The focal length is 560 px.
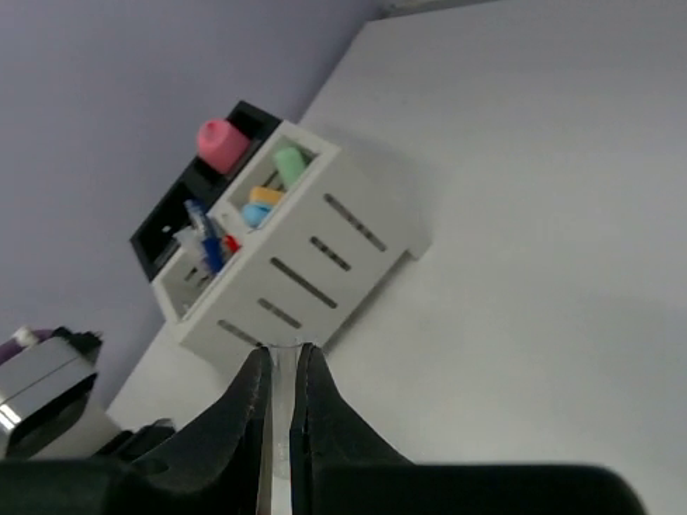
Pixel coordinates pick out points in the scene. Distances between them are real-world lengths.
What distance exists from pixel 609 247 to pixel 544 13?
29.3 centimetres

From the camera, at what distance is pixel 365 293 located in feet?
1.544

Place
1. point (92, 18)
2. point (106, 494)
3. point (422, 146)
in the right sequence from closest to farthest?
1. point (106, 494)
2. point (422, 146)
3. point (92, 18)

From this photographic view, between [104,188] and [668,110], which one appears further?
[104,188]

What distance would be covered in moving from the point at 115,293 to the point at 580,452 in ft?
1.866

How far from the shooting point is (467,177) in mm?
503

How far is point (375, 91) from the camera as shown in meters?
0.685

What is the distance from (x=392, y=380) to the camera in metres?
0.428

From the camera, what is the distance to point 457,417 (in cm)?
37.7

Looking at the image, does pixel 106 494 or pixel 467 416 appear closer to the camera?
pixel 106 494

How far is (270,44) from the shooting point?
742 millimetres

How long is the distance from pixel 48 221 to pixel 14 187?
0.051 m

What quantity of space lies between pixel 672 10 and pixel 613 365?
30.1cm

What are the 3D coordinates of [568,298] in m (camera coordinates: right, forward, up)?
(0.149, 0.376, -0.027)

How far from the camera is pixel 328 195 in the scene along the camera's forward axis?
1.368 ft

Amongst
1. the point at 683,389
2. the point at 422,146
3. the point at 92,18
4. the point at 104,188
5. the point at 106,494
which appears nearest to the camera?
the point at 106,494

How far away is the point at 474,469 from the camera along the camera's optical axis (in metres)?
0.034

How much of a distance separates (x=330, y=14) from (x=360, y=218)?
1.522 ft

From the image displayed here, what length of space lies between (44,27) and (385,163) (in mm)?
392

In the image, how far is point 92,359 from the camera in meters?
0.219

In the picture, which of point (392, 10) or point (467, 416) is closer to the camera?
point (467, 416)

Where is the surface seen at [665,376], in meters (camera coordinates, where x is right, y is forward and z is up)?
(0.178, 0.313, -0.066)

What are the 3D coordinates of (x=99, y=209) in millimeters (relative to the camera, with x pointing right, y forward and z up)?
(-295, 656, 58)
